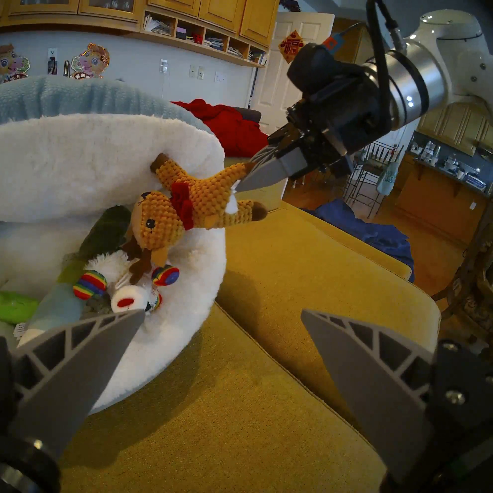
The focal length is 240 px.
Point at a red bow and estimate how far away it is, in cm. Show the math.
Pixel: (180, 210)
Endpoints: (177, 182), (187, 230)
Size in pixels = sqrt((187 - 177)**2 + (230 - 182)**2) = 49 px
Physical size ~ 5.4 cm
Depth = focal length * physical size / size in pixels = 240 * 5.4 / 49 = 26.4 cm
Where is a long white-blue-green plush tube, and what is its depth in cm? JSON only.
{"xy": [56, 305], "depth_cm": 23.2}
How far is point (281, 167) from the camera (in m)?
0.242
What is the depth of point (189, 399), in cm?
31.8
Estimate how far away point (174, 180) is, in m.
0.274
